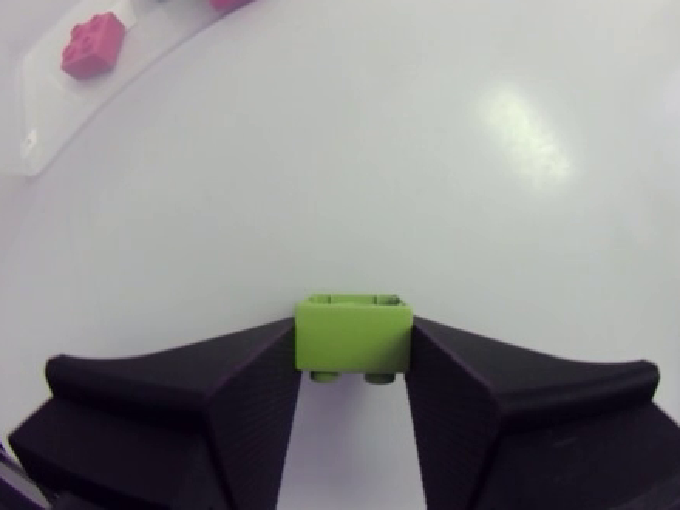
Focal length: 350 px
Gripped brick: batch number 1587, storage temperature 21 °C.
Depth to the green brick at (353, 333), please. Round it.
0.10 m or so.

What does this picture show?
A dark two-fingered gripper holds a green toy brick above a pale, shiny surface, with a pink brick on a translucent plastic piece in the upper left corner.

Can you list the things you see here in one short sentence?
I see a gripper with two dark fingers, a green toy brick, a pink toy brick, part of another pink object, a translucent plastic piece and a pale surface.

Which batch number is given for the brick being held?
Batch number 1587

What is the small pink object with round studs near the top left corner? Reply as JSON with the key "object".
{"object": "toy building brick"}

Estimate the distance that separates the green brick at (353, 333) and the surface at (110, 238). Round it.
Estimated: 0.13 m.

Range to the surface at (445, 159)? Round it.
It's roughly 0.14 m from the lens.

